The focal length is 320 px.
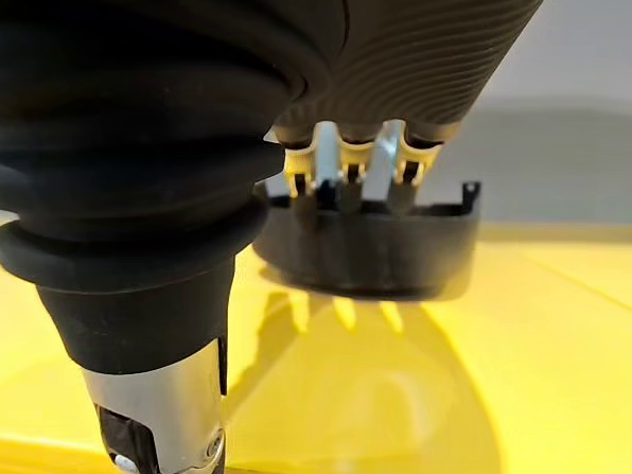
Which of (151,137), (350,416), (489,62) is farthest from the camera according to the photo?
(350,416)

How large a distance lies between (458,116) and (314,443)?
117 mm

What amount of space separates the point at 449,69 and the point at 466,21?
12 mm

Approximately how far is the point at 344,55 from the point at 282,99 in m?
0.018

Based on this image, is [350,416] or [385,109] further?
[350,416]

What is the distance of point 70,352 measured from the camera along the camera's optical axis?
0.062 meters

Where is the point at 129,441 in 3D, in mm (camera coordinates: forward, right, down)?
(70, -42, 46)

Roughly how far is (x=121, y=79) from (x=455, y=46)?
0.203 ft

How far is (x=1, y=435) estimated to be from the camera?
0.330 ft

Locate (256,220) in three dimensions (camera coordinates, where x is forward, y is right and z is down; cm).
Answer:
(6.9, -1.3, -0.4)

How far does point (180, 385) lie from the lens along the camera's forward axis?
0.070m

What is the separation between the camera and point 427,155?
13.2 centimetres

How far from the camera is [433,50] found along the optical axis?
6.7cm

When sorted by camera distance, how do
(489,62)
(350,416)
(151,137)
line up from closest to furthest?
(151,137), (489,62), (350,416)

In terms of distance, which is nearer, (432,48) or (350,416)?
(432,48)

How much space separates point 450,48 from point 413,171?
77 mm

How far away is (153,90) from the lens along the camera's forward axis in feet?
0.144

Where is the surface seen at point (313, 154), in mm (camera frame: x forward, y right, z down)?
(142, -1, -36)

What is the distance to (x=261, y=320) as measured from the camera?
17.9cm

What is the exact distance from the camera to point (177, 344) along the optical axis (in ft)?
0.215

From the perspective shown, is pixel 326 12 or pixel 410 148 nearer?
pixel 326 12

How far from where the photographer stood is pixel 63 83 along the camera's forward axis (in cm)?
3.9

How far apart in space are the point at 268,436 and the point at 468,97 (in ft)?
0.413
